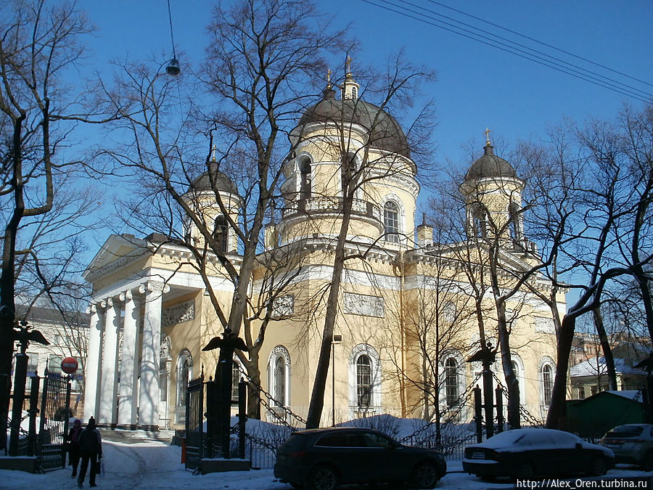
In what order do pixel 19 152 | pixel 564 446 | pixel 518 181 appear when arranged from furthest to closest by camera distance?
pixel 518 181
pixel 19 152
pixel 564 446

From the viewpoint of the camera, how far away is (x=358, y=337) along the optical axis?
2753 cm

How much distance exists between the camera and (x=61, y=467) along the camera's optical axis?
15383mm

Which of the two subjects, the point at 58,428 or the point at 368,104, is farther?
the point at 368,104

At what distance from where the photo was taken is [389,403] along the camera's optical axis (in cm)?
2761

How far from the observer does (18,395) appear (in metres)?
13.7

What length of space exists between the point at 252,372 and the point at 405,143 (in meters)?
8.56

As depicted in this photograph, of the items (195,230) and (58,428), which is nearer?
(58,428)

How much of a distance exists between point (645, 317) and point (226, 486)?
16.9 m

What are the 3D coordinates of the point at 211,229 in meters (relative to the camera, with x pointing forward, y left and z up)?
(33.31, 5.90, 0.82)

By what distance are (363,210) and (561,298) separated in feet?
43.6

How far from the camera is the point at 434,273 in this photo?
96.8 feet

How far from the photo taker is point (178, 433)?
77.6 ft

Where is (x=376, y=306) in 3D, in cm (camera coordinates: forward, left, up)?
(2847, -221, -271)

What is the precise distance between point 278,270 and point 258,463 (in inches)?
426

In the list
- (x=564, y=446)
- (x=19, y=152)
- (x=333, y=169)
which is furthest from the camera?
(x=333, y=169)

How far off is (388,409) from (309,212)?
10.6 meters

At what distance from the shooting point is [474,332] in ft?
101

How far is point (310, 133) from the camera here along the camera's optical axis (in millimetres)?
30938

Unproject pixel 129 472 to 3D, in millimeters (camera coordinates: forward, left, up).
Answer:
(15328, 4653, -5364)

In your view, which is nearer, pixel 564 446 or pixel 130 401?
pixel 564 446

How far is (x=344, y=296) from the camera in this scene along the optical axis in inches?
1089

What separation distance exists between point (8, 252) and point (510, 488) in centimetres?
1252
